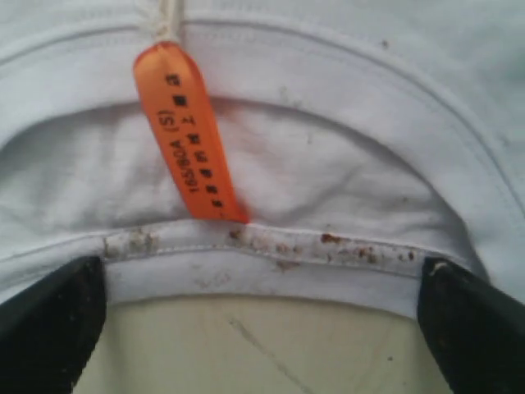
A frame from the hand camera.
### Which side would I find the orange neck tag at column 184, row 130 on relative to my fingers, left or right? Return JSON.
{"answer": "left"}

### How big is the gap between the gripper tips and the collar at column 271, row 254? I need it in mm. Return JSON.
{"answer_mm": 11}

